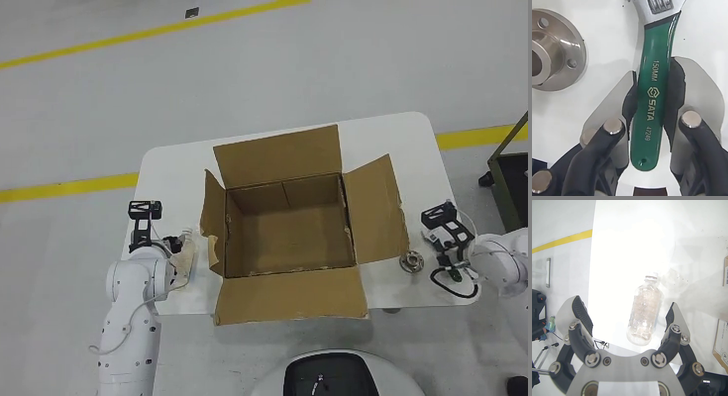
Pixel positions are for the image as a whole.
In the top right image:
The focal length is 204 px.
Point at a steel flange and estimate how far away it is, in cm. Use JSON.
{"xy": [542, 54], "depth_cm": 11.9}
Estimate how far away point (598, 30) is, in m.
0.134
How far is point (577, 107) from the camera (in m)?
0.161
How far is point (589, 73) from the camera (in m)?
0.148
